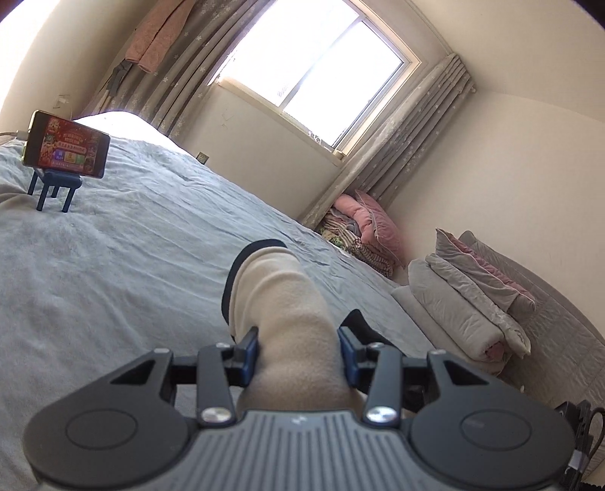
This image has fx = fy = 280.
- closer to camera: the grey-blue bed @ [114, 272] or the beige sleeve @ [280, 302]?
- The beige sleeve.
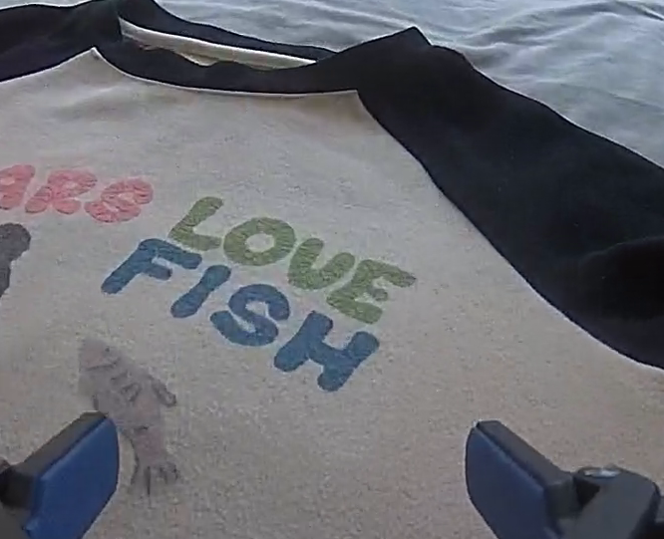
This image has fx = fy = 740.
- closer to camera: the spot at [112, 359] or the spot at [498, 177]?
- The spot at [112, 359].
